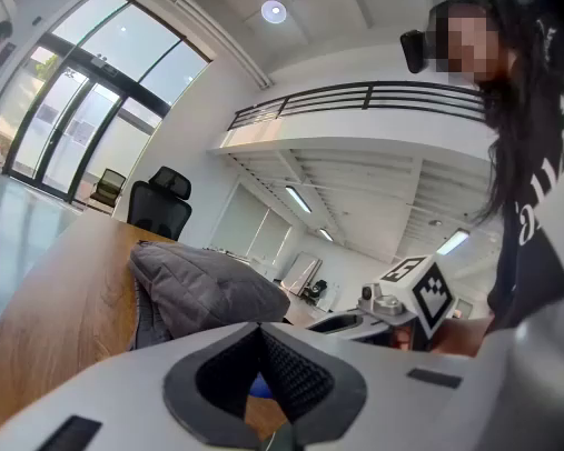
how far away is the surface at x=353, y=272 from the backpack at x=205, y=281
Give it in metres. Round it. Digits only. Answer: 6.08
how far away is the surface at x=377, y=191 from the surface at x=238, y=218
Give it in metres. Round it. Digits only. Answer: 3.52
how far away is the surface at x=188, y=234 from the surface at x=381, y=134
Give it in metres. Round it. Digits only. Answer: 4.07
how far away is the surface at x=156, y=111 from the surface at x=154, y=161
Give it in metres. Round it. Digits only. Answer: 1.18
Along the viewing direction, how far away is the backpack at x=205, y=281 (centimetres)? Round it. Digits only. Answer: 25
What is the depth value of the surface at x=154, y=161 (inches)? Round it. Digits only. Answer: 109
